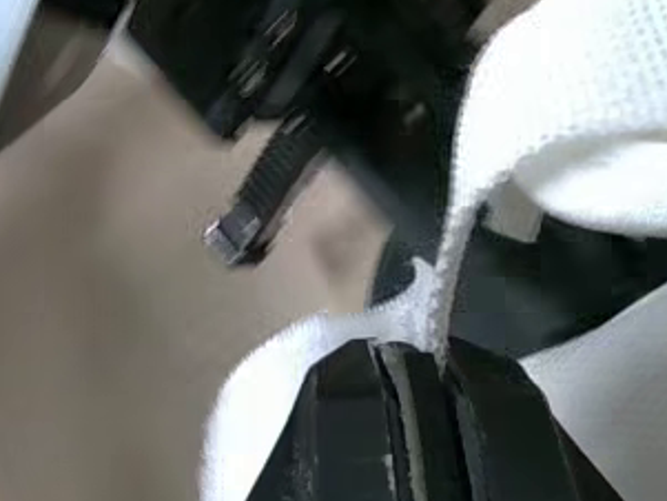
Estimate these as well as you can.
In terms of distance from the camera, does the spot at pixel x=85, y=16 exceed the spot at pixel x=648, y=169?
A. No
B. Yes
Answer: B
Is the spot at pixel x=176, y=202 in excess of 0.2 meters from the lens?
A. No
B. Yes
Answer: B
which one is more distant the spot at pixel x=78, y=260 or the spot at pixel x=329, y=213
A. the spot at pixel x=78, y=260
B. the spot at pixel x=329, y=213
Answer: A
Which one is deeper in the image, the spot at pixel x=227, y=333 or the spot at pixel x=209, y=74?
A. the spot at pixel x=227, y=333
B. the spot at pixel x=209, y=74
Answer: A
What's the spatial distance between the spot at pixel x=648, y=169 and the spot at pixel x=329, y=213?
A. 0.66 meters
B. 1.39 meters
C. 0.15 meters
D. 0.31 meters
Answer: C
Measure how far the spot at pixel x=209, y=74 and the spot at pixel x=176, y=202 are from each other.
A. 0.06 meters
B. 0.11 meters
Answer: B
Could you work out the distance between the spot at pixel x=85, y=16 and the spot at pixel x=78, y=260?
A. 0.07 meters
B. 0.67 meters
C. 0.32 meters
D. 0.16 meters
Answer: D
